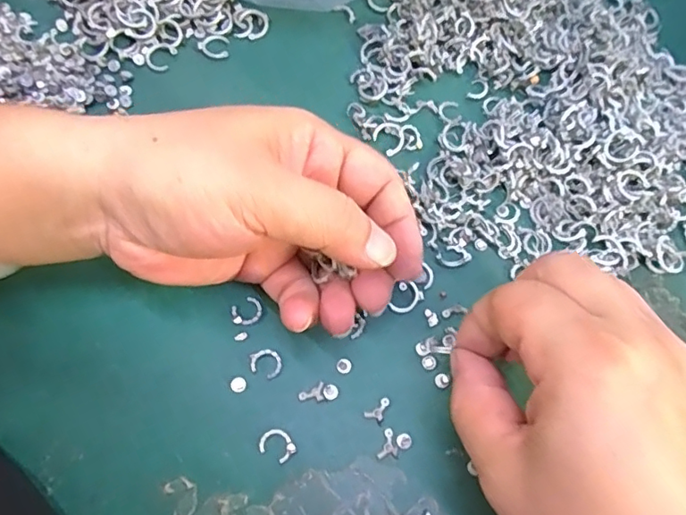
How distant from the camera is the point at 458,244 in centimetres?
25.1

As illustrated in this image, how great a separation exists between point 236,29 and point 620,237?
21.7cm

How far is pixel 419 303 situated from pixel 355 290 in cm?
4.5

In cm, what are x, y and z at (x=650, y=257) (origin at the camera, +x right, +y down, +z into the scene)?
(14.1, 0.0, 25.1)

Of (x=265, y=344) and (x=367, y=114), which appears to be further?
(x=367, y=114)

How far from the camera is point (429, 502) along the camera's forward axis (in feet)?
0.699

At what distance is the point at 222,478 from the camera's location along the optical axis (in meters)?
0.212

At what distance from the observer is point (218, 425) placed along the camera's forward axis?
219mm

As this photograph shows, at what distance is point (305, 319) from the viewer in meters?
0.193

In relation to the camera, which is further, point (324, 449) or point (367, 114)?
point (367, 114)

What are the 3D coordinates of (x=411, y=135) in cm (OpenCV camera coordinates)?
(3.3, -5.9, 26.6)

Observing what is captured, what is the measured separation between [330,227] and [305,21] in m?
0.164

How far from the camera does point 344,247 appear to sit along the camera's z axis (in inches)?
7.12

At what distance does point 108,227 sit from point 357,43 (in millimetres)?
173

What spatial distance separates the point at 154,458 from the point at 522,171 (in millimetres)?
204

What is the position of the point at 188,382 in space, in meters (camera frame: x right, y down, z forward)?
(-0.064, 0.051, 0.223)

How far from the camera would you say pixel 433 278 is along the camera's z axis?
9.68 inches

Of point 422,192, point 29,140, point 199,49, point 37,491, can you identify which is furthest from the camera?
point 199,49

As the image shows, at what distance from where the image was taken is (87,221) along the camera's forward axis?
0.599 feet

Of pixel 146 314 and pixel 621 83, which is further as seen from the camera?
pixel 621 83

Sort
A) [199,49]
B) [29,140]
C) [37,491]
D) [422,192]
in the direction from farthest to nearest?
[199,49]
[422,192]
[37,491]
[29,140]

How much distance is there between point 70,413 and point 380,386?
12.5 centimetres

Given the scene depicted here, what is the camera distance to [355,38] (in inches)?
11.45
